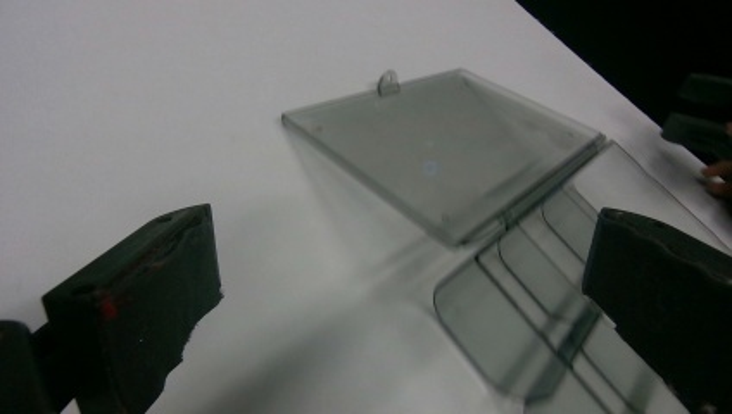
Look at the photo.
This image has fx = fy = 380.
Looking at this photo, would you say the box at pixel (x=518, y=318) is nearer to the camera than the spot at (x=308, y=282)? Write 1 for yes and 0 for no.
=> 0
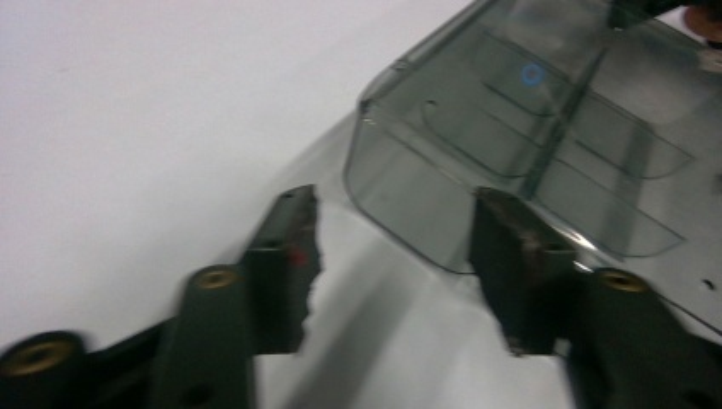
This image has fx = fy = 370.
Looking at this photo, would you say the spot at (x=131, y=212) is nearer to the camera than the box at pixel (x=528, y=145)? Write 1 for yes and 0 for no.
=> 1
